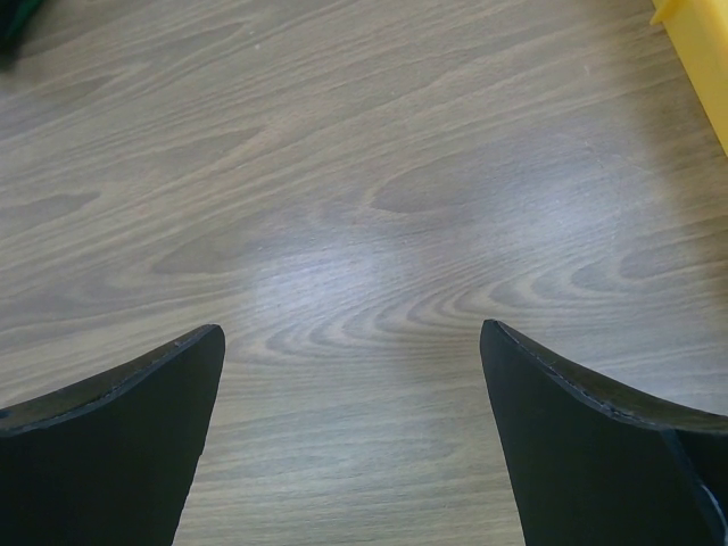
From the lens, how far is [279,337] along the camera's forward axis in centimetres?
27.6

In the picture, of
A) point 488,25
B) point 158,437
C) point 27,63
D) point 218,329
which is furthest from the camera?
point 27,63

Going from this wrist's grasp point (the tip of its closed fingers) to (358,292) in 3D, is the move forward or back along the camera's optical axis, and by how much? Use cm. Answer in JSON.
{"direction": "forward", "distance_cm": 11.4}

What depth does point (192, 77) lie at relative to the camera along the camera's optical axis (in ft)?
0.979

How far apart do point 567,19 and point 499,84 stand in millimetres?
47

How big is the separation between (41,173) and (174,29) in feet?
0.481

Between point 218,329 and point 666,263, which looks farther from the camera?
point 666,263

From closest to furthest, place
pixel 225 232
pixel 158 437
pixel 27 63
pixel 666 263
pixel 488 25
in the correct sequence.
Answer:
pixel 158 437 < pixel 666 263 < pixel 488 25 < pixel 225 232 < pixel 27 63

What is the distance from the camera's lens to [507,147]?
0.243 meters

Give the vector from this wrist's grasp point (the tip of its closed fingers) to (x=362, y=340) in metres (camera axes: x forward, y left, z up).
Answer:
(0.113, -0.003, -0.018)

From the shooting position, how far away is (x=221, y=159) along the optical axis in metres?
0.290

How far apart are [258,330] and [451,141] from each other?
16.1 centimetres

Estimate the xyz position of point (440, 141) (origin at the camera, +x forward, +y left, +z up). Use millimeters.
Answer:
(253, -42, 76)

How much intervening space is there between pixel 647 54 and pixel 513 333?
0.627 feet

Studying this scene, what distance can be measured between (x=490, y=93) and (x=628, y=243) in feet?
0.354

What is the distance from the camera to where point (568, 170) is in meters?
0.235

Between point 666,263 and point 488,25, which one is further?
point 488,25

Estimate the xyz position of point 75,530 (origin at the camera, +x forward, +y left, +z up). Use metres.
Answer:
(0.076, 0.049, -0.043)

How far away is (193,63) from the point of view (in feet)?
0.979

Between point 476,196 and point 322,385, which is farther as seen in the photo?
point 322,385

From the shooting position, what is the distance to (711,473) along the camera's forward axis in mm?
51

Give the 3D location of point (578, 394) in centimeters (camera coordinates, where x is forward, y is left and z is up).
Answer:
(8.6, -4.1, -2.3)

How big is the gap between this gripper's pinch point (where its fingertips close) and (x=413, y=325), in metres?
0.110

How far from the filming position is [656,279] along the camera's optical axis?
22.2cm

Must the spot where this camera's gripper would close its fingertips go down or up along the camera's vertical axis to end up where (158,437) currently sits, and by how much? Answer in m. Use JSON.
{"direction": "down", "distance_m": 0.018}

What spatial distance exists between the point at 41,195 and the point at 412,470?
1.068ft

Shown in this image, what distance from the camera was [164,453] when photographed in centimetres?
10.6
